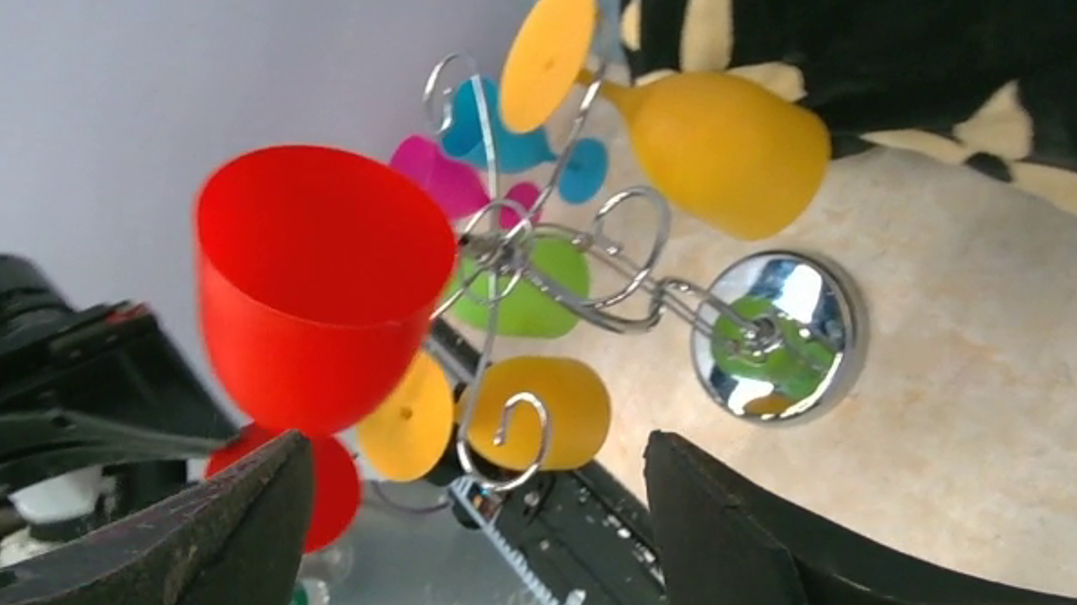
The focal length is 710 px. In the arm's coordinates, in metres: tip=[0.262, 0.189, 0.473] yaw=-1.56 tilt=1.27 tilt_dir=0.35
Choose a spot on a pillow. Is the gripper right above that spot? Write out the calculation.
Pillow: at (923, 24)
Where the gripper would land: (999, 499)
Offset right in the image: about 0.035 m (measured in the arm's xy plane; from this camera angle, the point appears left of the landing spot)
Offset up in the image: about 0.246 m
Image right, in the arm's axes = (cos(yaw), sin(yaw)) = (cos(-1.56), sin(-1.56)) = (0.011, -1.000)
Image up, in the arm's axes = (-sin(yaw), cos(yaw)) = (1.000, 0.011)
Move = offset right * image right + offset up * image up = 0.035 * (0.011, -1.000) + 0.246 * (1.000, 0.011) = (0.246, -0.032) m
New position = tip + move = (0.262, 0.189) + (0.246, -0.032) = (0.508, 0.157) m
Distance to move = sqrt(0.246^2 + (-0.032)^2) = 0.248 m
Lined up (within 0.02 m)? 0.248 >= 0.02, so no
